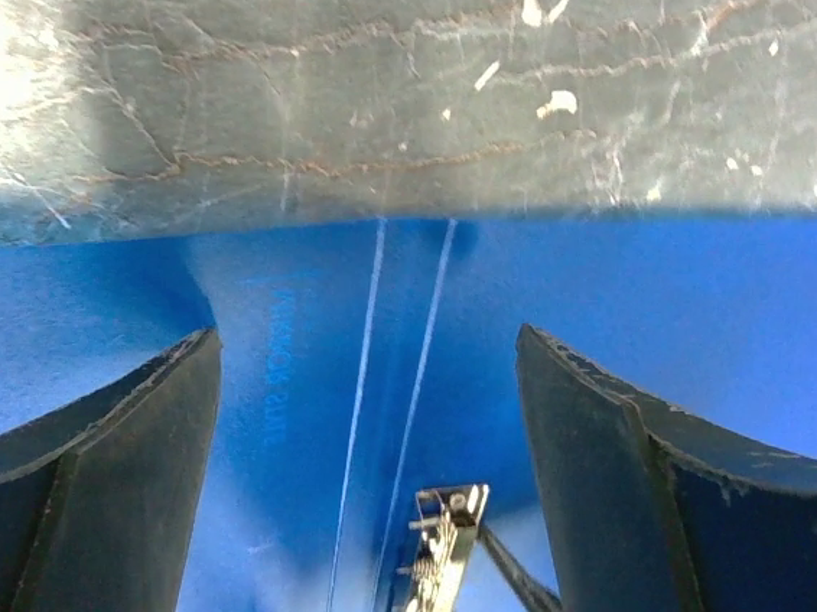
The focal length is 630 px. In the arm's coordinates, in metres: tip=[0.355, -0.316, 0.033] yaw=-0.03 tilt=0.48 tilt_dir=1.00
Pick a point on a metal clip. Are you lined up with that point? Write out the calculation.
Metal clip: pixel (449, 504)
Going straight down, the gripper lands at: (346, 297)
Offset right in the picture ≈ 0.037 m
Offset up in the picture ≈ -0.093 m
Picture right, in the arm's axes = (cos(yaw), sin(yaw)) = (cos(-0.03), sin(-0.03)) = (1.000, -0.030)
Picture up, in the arm's axes = (-sin(yaw), cos(yaw)) = (0.030, 1.000)
Move = offset right * picture right + offset up * picture up = 0.037 * (1.000, -0.030) + (-0.093) * (0.030, 1.000) = (0.034, -0.094) m
New position = tip + move = (0.355, -0.316) + (0.034, -0.094) = (0.389, -0.410) m
Length of the move = sqrt(0.034^2 + (-0.094)^2) = 0.100 m
Lined up (within 0.02 m)? 0.100 >= 0.02, so no
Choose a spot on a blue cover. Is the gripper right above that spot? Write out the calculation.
Blue cover: pixel (772, 319)
Going straight down, the gripper lands at: (346, 297)
Offset right in the picture ≈ 0.159 m
Offset up in the picture ≈ -0.034 m
Picture right, in the arm's axes = (cos(yaw), sin(yaw)) = (cos(-0.03), sin(-0.03)) = (1.000, -0.030)
Picture up, in the arm's axes = (-sin(yaw), cos(yaw)) = (0.030, 1.000)
Move = offset right * picture right + offset up * picture up = 0.159 * (1.000, -0.030) + (-0.034) * (0.030, 1.000) = (0.158, -0.039) m
New position = tip + move = (0.355, -0.316) + (0.158, -0.039) = (0.513, -0.355) m
Length of the move = sqrt(0.158^2 + (-0.039)^2) = 0.163 m
Lined up (within 0.02 m)? 0.163 >= 0.02, so no
